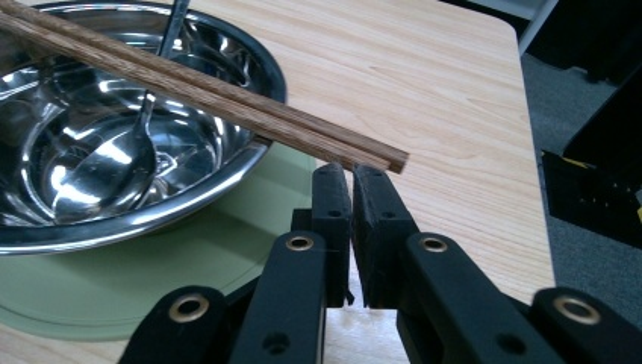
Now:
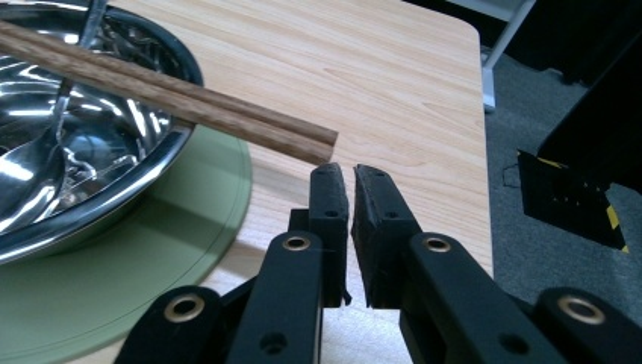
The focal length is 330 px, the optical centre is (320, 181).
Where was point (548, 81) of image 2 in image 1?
[573, 79]
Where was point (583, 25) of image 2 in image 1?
[610, 21]
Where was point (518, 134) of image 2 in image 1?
[542, 134]
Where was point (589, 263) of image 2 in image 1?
[620, 265]
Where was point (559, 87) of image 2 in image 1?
[584, 85]
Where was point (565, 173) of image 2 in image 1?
[592, 173]
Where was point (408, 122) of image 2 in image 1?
[455, 116]
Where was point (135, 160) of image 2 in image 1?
[212, 152]
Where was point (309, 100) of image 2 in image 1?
[359, 97]
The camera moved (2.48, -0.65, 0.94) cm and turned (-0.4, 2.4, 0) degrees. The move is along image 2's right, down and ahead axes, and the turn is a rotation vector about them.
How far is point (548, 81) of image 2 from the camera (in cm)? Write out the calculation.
In image 1: (573, 79)
Lens distortion: small
Corrected for the turn = (573, 79) rotated by (0.4, -2.4, 0) degrees = (552, 80)
Disparity in x = 552 - 548 = 4 px, too small to triangulate
Estimated depth ~ 167.1 cm
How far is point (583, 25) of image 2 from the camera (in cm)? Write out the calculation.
In image 1: (610, 21)
Lens distortion: small
Corrected for the turn = (610, 21) rotated by (0.4, -2.4, 0) degrees = (587, 24)
Disparity in x = 587 - 583 = 4 px, too small to triangulate
Estimated depth ~ 152.5 cm
